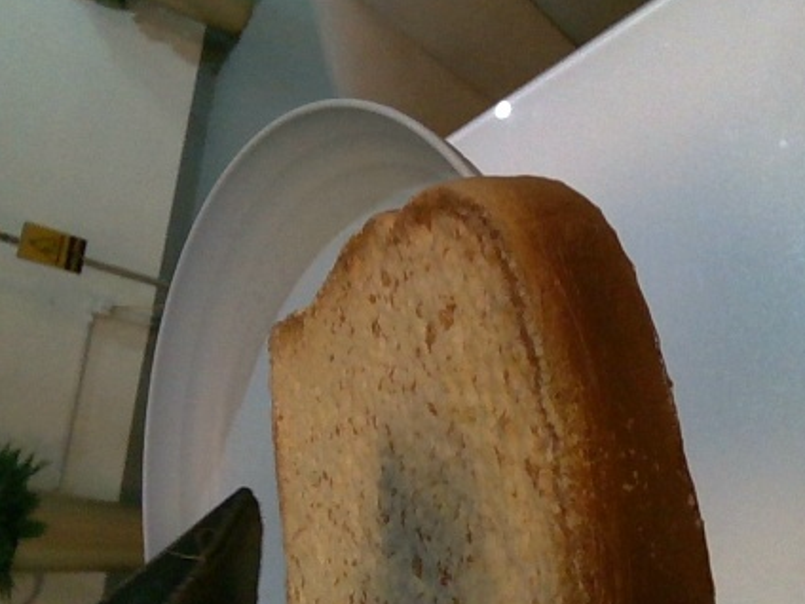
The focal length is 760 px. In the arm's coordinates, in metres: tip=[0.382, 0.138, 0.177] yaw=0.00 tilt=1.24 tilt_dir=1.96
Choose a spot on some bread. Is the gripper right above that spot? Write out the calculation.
Bread: at (498, 578)
Going straight down, the gripper lands at: (543, 520)
Error right in the picture ≈ 0.001 m
Error up in the picture ≈ -0.010 m
Picture right, in the arm's axes = (cos(yaw), sin(yaw)) = (cos(0.00), sin(0.00)) = (1.000, 0.000)
Picture up, in the arm's axes = (-sin(yaw), cos(yaw)) = (0.000, 1.000)
Move = error right × picture right + error up × picture up = 0.001 × (1.000, 0.000) + (-0.010) × (0.000, 1.000) = (0.001, -0.010) m
New position = tip + move = (0.382, 0.138) + (0.001, -0.010) = (0.383, 0.128) m
Length of the move = √(0.001² + (-0.010)²) = 0.010 m
Lined up (within 0.02 m)? 0.010 < 0.02, so yes
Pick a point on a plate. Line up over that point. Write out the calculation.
Plate: at (335, 162)
Going straight down, the gripper lands at: (543, 520)
Error right in the picture ≈ -0.062 m
Error up in the picture ≈ 0.105 m
Picture right, in the arm's axes = (cos(yaw), sin(yaw)) = (cos(0.00), sin(0.00)) = (1.000, 0.000)
Picture up, in the arm's axes = (-sin(yaw), cos(yaw)) = (0.000, 1.000)
Move = error right × picture right + error up × picture up = -0.062 × (1.000, 0.000) + 0.105 × (0.000, 1.000) = (-0.062, 0.105) m
New position = tip + move = (0.382, 0.138) + (-0.062, 0.105) = (0.320, 0.243) m
Length of the move = √((-0.062)² + 0.105²) = 0.122 m
Lined up before the move (within 0.02 m)? 0.122 ≥ 0.02, so no
